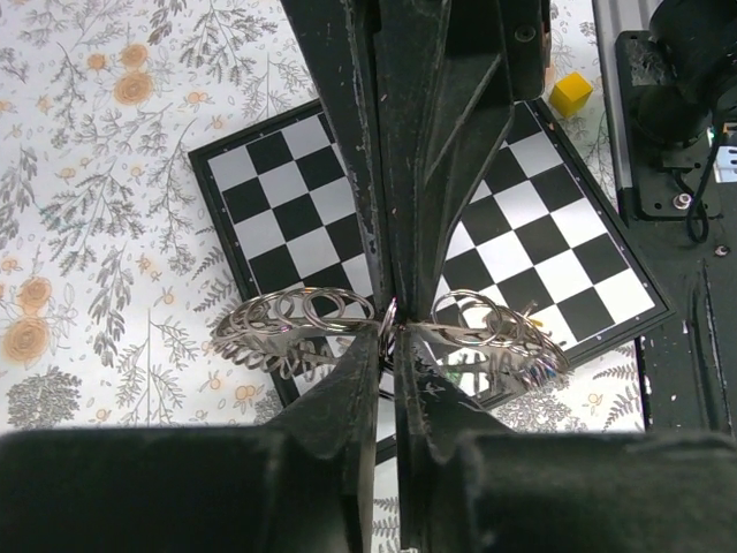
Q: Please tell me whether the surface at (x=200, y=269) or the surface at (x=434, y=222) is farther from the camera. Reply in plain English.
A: Comparing the surface at (x=200, y=269) with the surface at (x=434, y=222), the object at greater depth is the surface at (x=200, y=269).
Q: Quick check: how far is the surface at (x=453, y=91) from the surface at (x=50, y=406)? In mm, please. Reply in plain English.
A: Going straight from the surface at (x=453, y=91) to the surface at (x=50, y=406) covers 440 millimetres.
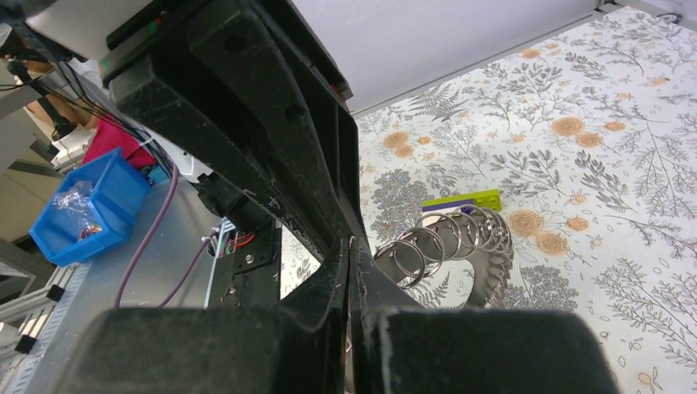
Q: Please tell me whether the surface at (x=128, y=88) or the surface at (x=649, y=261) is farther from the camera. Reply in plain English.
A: Comparing the surface at (x=128, y=88) with the surface at (x=649, y=261), the object at greater depth is the surface at (x=649, y=261).
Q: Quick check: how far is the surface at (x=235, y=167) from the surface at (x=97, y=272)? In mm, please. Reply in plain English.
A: Going straight from the surface at (x=235, y=167) to the surface at (x=97, y=272) covers 763 millimetres.
